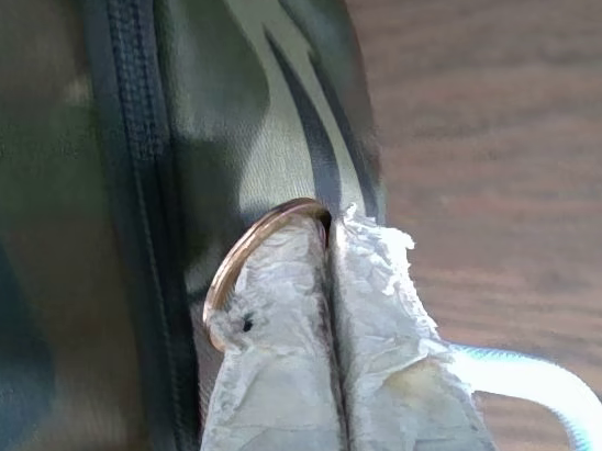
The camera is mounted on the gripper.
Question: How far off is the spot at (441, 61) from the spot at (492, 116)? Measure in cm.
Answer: The distance is about 2.9 cm.

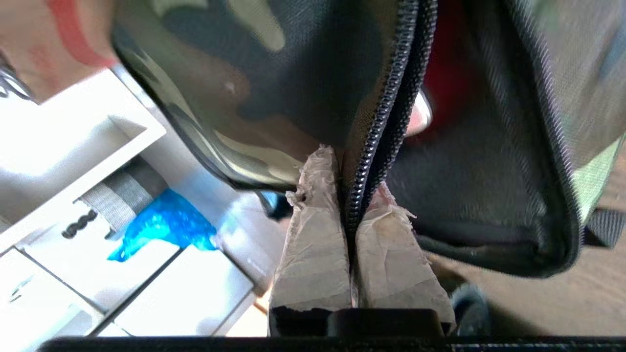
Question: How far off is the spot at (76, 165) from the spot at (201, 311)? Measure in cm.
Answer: The distance is about 168.0 cm.

